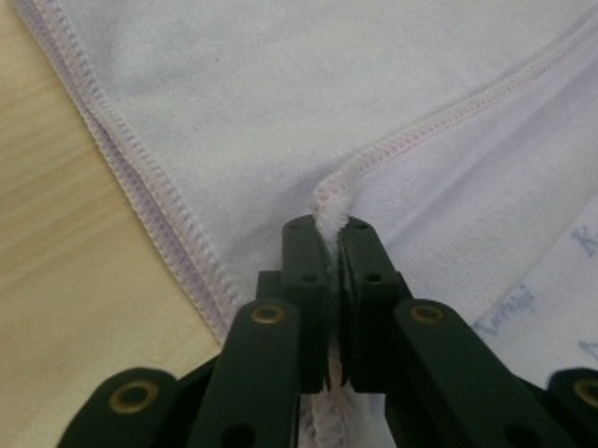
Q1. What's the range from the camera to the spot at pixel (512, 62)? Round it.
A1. 0.19m.

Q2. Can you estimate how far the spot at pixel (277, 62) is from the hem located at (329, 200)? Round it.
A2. 0.07m.

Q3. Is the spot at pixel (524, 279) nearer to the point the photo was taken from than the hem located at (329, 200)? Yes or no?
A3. No.

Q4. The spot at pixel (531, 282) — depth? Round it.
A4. 0.13m.

